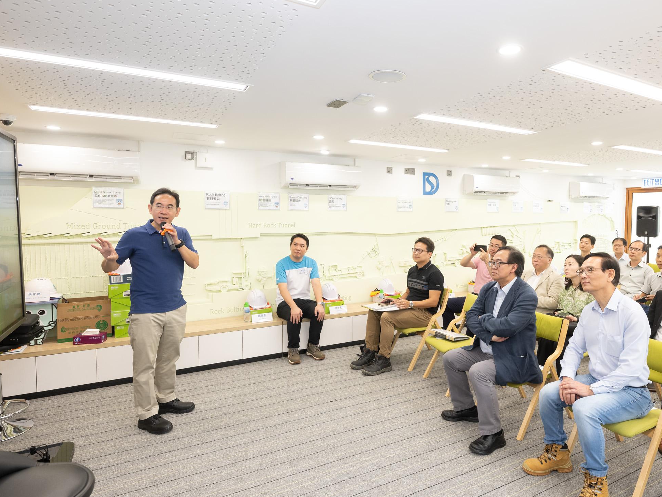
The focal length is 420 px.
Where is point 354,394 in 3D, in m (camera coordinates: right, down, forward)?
(0.25, 1.42, 4.11)

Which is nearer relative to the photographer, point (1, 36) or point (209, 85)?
point (1, 36)

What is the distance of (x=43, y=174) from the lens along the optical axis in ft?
15.5

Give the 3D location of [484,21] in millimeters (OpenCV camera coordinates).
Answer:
(747, -1093, 1958)

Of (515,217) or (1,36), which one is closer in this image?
(1,36)

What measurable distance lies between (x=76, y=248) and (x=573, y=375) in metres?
4.97

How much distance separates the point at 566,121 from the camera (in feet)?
12.5

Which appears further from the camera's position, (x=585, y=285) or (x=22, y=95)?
(x=22, y=95)

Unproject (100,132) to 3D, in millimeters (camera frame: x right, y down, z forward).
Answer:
(-2384, -1229, 4771)

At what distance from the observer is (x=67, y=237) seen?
4.91 meters

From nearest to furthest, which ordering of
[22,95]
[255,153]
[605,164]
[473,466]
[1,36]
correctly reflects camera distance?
[1,36]
[473,466]
[22,95]
[255,153]
[605,164]

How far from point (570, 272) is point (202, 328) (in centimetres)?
417

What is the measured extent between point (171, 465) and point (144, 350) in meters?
0.86

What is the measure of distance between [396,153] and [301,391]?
3.43 meters

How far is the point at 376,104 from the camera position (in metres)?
3.44

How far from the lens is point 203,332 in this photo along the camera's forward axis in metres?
4.94

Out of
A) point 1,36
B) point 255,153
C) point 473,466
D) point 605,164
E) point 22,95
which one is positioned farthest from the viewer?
point 605,164

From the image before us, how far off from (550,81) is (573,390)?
204cm

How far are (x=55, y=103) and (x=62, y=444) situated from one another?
2591 millimetres

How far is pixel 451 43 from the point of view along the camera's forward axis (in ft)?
7.29

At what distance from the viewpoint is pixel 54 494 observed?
4.99ft

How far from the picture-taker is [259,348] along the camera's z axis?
529 centimetres

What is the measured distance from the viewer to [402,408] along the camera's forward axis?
3.73 m
